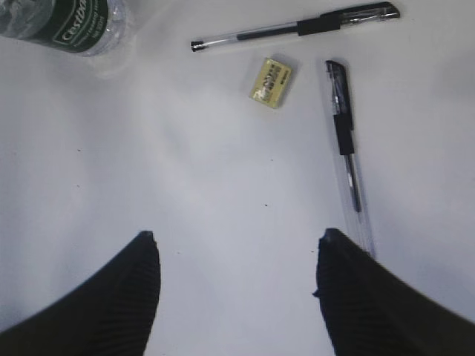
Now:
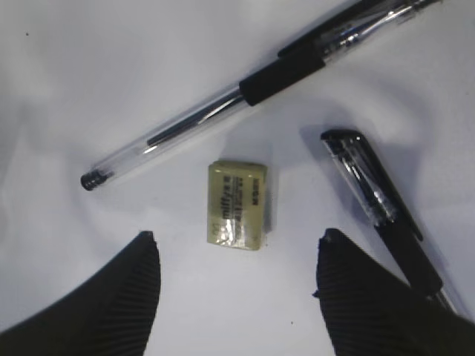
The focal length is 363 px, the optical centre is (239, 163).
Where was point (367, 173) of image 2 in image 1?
[339, 86]
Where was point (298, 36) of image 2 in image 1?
[333, 10]
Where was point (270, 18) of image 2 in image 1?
out of view
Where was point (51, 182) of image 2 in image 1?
[170, 41]
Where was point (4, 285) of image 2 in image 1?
[108, 93]
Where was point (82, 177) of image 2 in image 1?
[192, 42]
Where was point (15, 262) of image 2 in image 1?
[124, 81]
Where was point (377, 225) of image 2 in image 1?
[335, 113]
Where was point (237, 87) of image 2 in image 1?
[296, 24]
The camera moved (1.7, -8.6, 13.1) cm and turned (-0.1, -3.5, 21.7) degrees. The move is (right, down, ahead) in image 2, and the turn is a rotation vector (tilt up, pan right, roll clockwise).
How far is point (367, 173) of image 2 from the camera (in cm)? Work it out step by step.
In image 1: (339, 86)
Lens distortion: small
Without the rotation = (339, 86) rotated by (0.1, 3.5, -21.7) degrees = (326, 48)
Parallax in y = 48 − 173 = -125 px
Pixels from centre = 48 − 163 = -115 px
Depth = (focal length × move down − pixels from centre × move ahead) ÷ parallax = (363 × (-8.6) − (-115) × 13.1) ÷ (-125) = (-3121.8 − (-1506.5)) ÷ (-125) = -1615.3 ÷ (-125) = 12.9 cm
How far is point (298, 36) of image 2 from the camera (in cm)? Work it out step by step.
In image 1: (333, 10)
Lens distortion: small
Without the rotation = (333, 10) rotated by (0.1, 3.5, -21.7) degrees = (292, -21)
Parallax in y = -21 − 36 = -57 px
Pixels from centre = -21 − 163 = -184 px
Depth = (focal length × move down − pixels from centre × move ahead) ÷ parallax = (363 × (-8.6) − (-184) × 13.1) ÷ (-57) = (-3121.8 − (-2410.4)) ÷ (-57) = -711.4 ÷ (-57) = 12.5 cm
